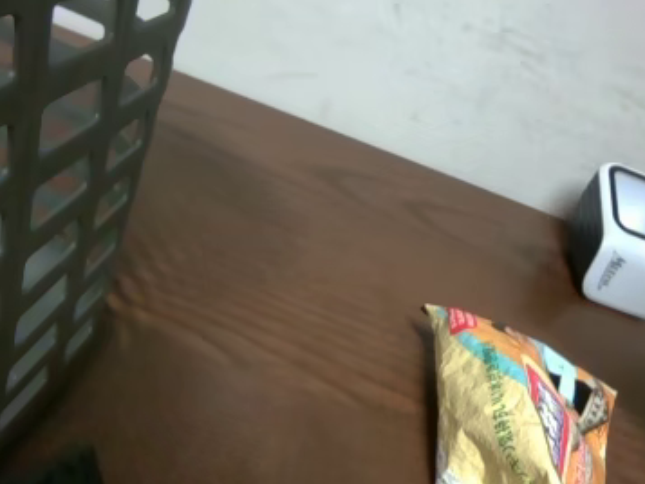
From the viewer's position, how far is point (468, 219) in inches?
21.65

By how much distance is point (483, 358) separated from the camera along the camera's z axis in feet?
0.963

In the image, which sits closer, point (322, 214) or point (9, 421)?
point (9, 421)

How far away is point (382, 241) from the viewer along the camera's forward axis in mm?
470

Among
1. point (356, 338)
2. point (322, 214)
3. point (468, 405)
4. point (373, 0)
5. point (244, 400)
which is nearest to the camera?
point (468, 405)

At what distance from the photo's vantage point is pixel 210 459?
27.4 centimetres

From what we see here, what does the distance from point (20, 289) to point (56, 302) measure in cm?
5.7

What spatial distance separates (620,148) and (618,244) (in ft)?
0.493

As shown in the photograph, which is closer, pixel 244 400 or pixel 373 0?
pixel 244 400

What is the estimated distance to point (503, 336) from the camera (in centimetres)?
31.6

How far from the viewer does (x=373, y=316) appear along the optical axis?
39.1cm

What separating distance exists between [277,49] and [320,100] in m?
0.063

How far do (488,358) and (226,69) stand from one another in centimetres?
43.3

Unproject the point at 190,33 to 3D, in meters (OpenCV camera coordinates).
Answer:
(-0.127, -0.204, 0.600)

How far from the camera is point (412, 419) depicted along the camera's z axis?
0.327 meters

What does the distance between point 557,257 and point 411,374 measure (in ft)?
0.855

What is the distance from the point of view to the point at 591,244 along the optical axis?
1.617 feet

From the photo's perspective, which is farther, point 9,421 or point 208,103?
point 208,103

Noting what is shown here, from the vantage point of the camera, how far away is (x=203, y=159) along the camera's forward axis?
490mm

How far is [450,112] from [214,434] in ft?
1.362

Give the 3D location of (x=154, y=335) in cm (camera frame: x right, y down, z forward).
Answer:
(-9.0, 5.1, 32.5)

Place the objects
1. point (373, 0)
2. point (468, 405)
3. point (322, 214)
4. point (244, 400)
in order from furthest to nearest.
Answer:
point (373, 0)
point (322, 214)
point (244, 400)
point (468, 405)

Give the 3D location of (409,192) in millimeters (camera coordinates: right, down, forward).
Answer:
(84, -47, 557)
